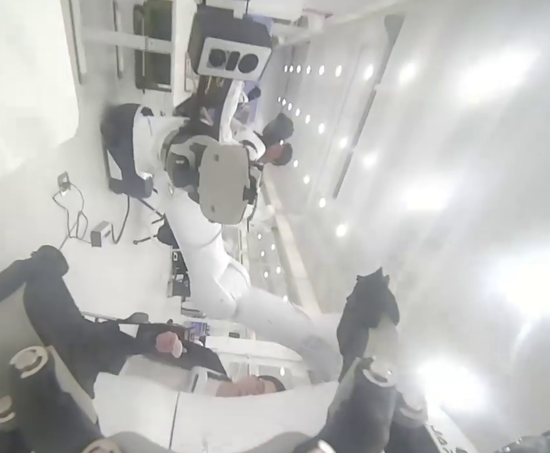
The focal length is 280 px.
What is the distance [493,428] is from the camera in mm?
3513

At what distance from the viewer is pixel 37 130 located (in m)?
0.393

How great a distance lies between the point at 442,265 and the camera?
14.348 feet

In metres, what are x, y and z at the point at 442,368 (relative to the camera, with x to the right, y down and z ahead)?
(2.130, 1.916, 4.054)

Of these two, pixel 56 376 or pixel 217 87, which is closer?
pixel 56 376

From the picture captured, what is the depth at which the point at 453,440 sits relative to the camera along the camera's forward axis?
0.361 m

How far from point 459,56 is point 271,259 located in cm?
410.0

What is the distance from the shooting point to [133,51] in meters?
2.481

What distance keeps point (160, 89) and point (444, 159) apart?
3.844 m

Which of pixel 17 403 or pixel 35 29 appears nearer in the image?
pixel 17 403

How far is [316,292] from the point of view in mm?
6052

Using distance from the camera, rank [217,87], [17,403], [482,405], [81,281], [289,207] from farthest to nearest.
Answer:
[289,207] > [482,405] > [81,281] > [217,87] > [17,403]

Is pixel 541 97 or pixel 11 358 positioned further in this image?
pixel 541 97

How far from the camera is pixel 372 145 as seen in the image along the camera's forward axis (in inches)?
224.06

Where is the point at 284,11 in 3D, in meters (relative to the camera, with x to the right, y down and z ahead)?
(0.031, -3.561, 5.634)

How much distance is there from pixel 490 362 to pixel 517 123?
107.63 inches

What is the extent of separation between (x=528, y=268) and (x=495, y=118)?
1826 mm

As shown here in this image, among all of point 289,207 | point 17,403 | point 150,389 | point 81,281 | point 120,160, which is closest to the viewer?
point 17,403

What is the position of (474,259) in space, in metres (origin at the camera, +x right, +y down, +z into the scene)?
(2.351, 0.475, 4.086)

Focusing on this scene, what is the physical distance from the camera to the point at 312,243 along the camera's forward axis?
6.450 m

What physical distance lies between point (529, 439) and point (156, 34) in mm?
3137

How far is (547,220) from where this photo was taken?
3.653 m

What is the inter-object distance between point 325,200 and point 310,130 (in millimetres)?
1632
